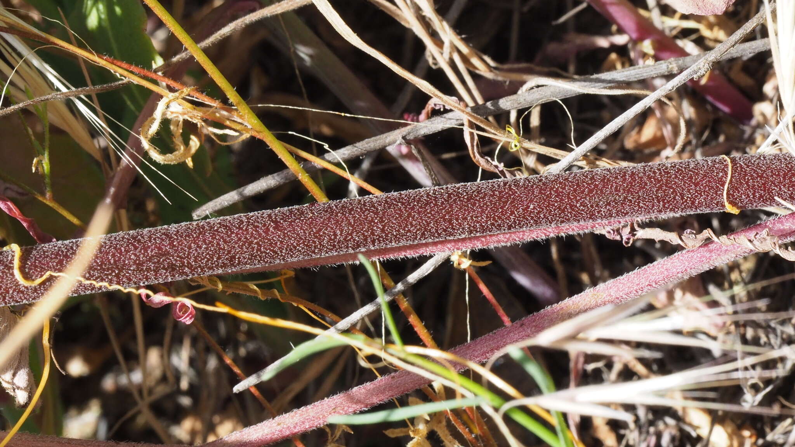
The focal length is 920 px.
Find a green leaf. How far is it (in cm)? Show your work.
Pixel: (405, 411)
Endpoints: (328, 422), (486, 400)
Span in the image = sqrt((486 - 328)^2 + (422 - 400)^2) = 160 px
Actual span: about 2.1 cm
Distance = focal length * actual span / span in the image = 920 * 2.1 / 160 = 12.1 cm
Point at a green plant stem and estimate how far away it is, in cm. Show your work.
Pixel: (382, 299)
Endpoints: (363, 254), (401, 346)
Span in the image = sqrt((401 - 363)^2 + (346 - 254)^2) = 100 px
Actual span: about 1.2 cm
Distance = focal length * actual span / span in the image = 920 * 1.2 / 100 = 11.0 cm
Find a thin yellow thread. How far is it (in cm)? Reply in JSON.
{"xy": [726, 190], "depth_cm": 13.1}
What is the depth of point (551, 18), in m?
0.191
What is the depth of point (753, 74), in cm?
17.8
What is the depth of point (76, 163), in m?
0.173
